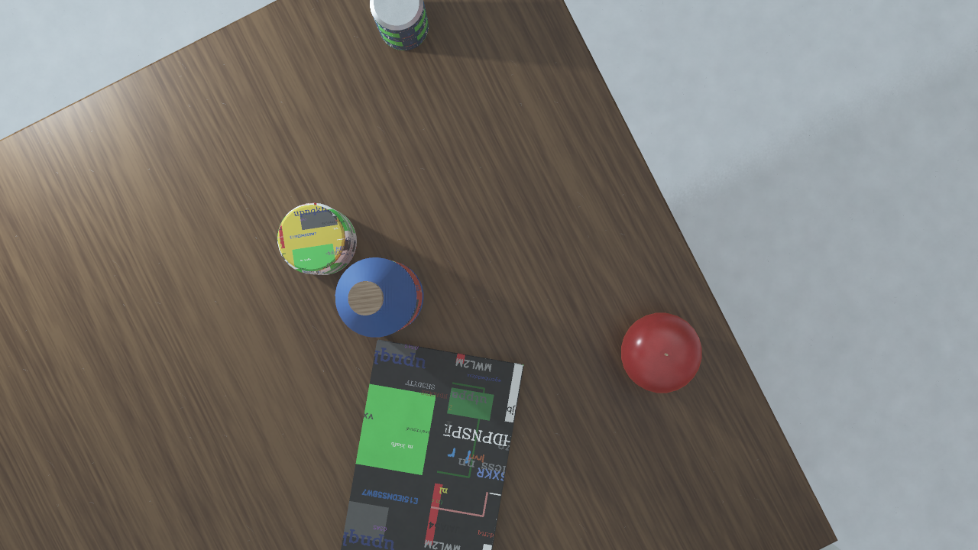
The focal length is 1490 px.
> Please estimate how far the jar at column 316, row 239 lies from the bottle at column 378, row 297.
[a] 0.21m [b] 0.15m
a
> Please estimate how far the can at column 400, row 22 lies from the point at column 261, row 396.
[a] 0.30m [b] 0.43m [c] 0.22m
b
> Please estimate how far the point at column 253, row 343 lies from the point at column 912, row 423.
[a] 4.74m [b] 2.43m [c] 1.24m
c
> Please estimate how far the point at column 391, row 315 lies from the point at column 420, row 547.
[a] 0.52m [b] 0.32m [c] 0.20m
b
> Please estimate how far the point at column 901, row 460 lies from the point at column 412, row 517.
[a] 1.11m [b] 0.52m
a
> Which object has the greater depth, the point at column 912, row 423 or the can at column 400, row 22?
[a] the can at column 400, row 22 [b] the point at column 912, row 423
b
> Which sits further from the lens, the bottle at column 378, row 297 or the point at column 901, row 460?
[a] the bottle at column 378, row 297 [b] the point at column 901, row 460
b
